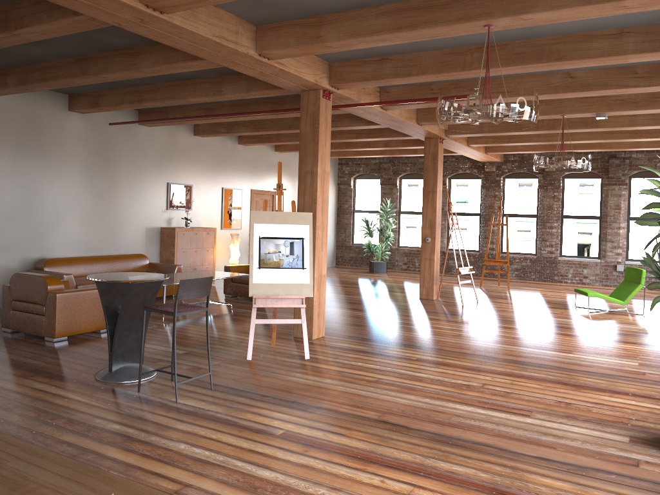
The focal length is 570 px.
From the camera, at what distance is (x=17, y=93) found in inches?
316

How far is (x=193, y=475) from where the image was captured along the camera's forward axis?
3.31 metres

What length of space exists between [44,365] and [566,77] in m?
6.63

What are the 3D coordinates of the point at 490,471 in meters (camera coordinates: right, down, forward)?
(0.98, 1.53, 3.49)

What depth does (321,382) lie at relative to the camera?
5.25 m

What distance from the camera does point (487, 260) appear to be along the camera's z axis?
13098 mm

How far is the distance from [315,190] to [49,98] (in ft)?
16.5

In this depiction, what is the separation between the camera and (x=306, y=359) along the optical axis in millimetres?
6049

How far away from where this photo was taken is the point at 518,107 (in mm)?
4286

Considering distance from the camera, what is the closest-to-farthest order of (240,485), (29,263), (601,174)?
(240,485)
(29,263)
(601,174)

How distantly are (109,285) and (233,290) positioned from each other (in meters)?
5.00

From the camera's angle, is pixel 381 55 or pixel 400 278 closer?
pixel 381 55

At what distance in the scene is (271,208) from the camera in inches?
570

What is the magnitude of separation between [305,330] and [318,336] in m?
1.04

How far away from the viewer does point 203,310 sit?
4.87 metres

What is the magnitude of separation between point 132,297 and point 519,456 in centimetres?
340

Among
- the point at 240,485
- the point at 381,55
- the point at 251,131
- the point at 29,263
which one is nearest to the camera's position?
the point at 240,485

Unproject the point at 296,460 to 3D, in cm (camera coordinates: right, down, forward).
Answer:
(-21, 149, 356)

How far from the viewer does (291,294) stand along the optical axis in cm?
618

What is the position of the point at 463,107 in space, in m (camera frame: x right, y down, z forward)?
(1.02, -0.86, 4.36)

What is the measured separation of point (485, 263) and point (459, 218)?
2844mm

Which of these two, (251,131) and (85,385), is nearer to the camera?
(85,385)

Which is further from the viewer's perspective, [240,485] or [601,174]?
[601,174]
